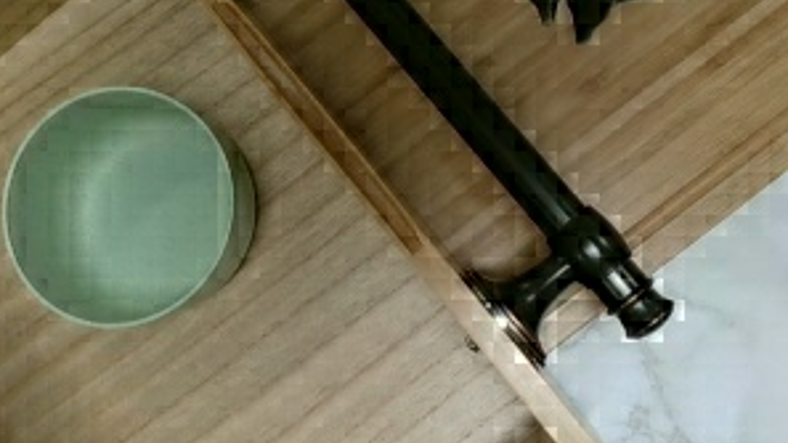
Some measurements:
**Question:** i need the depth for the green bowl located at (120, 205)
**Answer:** Around 16.5 in.

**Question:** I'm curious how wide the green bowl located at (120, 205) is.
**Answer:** Around 4.4 in.

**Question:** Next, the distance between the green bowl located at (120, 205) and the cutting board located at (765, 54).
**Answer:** Around 13.3 in.

